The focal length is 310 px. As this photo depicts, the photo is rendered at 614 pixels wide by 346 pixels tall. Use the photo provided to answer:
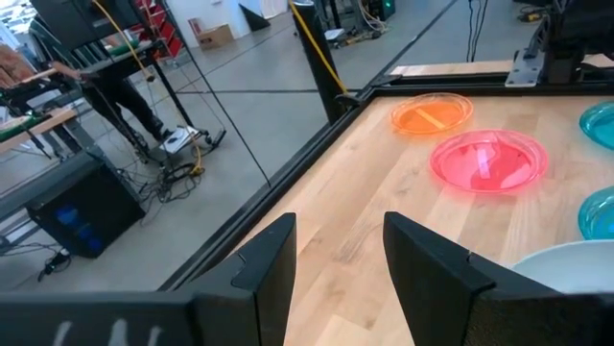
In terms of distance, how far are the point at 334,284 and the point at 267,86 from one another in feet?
12.27

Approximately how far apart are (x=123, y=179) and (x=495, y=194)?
2406 mm

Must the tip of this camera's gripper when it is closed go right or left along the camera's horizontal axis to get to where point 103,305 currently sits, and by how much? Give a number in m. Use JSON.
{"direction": "left", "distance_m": 0.033}

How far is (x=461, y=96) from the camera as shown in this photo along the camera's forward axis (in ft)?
2.13

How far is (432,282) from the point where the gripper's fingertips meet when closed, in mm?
42

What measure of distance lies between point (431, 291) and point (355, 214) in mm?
413

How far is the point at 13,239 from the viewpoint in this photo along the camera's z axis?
84.06 inches

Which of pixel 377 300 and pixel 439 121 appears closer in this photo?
pixel 377 300

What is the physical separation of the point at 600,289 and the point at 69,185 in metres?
2.42

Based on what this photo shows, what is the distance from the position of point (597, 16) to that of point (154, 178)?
2803 mm

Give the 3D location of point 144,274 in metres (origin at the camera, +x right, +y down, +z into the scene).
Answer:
(-0.964, 0.573, 1.799)

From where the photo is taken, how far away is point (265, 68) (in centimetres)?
452.2

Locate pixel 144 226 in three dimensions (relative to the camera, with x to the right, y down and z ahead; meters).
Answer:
(-1.176, 0.358, 2.198)

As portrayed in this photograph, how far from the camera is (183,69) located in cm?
494.1

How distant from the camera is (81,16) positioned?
2073 mm

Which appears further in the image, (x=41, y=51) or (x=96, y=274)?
(x=41, y=51)

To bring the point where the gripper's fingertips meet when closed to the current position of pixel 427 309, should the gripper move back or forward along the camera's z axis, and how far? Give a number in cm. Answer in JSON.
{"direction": "back", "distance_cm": 3.5}

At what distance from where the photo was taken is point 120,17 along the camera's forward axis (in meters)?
2.19

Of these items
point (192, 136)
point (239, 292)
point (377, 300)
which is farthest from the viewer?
point (192, 136)

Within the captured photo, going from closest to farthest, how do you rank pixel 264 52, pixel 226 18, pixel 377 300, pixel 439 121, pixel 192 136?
pixel 377 300 < pixel 439 121 < pixel 192 136 < pixel 264 52 < pixel 226 18

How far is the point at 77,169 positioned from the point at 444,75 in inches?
88.56

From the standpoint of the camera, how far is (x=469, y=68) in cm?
74.4

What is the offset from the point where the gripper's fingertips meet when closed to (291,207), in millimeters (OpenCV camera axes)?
(-42, 35, 434)

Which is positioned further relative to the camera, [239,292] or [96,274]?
[96,274]

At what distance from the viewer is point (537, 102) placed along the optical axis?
0.57m

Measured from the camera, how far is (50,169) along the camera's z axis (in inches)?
79.70

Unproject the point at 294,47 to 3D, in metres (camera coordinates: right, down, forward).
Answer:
(-0.251, -2.052, 4.964)
